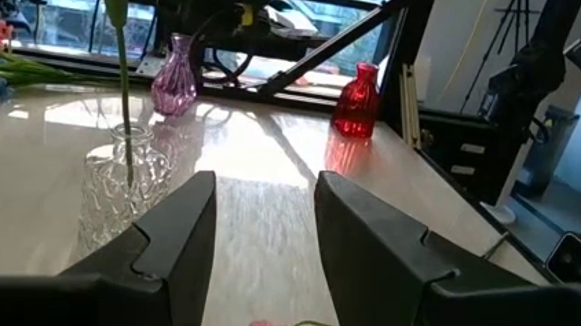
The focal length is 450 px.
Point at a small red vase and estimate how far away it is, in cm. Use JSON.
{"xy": [358, 99], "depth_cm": 70.3}
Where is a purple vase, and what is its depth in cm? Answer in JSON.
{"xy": [175, 80], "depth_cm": 60.0}
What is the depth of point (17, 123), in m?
0.546
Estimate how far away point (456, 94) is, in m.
3.361
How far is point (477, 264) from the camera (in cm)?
6.2
